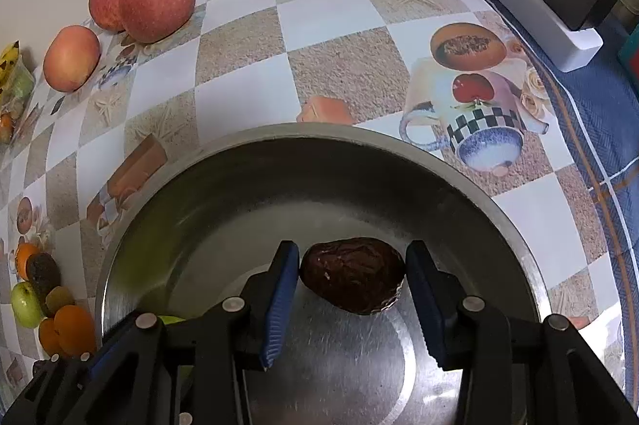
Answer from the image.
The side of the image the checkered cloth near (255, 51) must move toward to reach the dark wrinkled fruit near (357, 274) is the right.
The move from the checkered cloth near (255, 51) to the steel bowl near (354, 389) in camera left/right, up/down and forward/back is 65 mm right, 190 mm down and 58 mm back.
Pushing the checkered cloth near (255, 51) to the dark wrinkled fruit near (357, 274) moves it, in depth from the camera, closer
